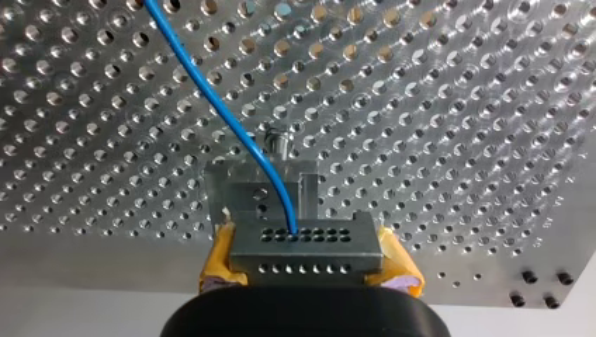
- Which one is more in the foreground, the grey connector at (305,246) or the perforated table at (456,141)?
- For the grey connector at (305,246) versus the perforated table at (456,141), closer to the camera is the grey connector.
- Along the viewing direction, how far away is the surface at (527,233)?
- The camera is separated from the surface at (527,233) by 33.0 cm.
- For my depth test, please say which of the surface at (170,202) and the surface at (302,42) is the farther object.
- From the camera's viewpoint, the farther of the surface at (170,202) and the surface at (302,42) is the surface at (170,202).
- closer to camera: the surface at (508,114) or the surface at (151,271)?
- Looking at the surface at (508,114) and the surface at (151,271), what sits nearer the lens is the surface at (508,114).
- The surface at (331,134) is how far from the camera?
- In camera coordinates, the surface at (331,134) has a depth of 27.9 cm.
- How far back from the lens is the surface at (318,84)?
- From the viewpoint of this photo, the surface at (318,84) is 26.0 cm away.
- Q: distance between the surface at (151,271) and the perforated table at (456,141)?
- Going straight from the surface at (151,271) to the perforated table at (456,141) covers 26.2 cm.
